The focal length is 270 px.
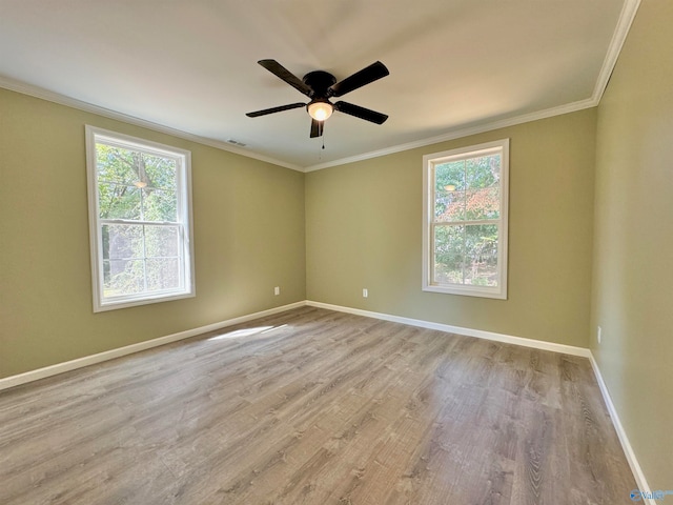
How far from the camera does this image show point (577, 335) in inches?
112

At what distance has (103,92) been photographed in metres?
2.46

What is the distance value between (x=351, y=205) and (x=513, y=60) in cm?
275

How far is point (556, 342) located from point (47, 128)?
5.42m

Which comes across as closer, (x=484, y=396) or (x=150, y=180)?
(x=484, y=396)

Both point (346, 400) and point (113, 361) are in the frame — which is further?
point (113, 361)

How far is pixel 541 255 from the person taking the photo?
3.00 meters

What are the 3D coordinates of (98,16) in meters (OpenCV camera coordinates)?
(-1.42, -1.41, 1.64)

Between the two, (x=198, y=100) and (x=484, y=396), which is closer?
(x=484, y=396)

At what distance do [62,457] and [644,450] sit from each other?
306 cm

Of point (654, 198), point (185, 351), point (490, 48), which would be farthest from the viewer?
point (185, 351)

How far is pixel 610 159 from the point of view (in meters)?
2.15

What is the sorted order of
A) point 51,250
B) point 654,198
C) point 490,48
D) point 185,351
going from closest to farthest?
1. point 654,198
2. point 490,48
3. point 51,250
4. point 185,351

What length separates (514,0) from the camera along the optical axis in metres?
1.55

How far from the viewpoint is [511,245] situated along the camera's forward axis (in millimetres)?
3166

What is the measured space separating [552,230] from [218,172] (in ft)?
13.6

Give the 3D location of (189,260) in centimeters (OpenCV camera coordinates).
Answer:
(-188, 10, 353)

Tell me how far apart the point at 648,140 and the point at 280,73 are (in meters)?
2.04

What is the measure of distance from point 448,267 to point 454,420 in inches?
85.5

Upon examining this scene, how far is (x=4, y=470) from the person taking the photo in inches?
57.7

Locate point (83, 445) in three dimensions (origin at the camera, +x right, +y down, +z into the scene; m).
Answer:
(-1.53, 1.17, 1.66)

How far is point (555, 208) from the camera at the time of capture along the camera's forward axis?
114 inches

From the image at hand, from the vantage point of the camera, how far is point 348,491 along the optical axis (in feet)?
4.35
